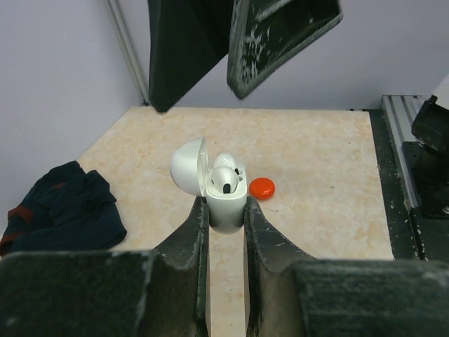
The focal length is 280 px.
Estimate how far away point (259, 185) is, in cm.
51.8
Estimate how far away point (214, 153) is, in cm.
64.3
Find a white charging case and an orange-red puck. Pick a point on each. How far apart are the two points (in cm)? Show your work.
White charging case: pixel (191, 170), depth ≈ 13.4 cm
Orange-red puck: pixel (261, 186), depth ≈ 51.6 cm
Offset in the image plane ≈ 8.7 cm
Depth offset = 51.6 − 13.4 = 38.2 cm
Total distance = √(offset in the image plane² + depth offset²) = √(8.7² + 38.2²) = 39.2 cm
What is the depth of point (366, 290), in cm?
3.2
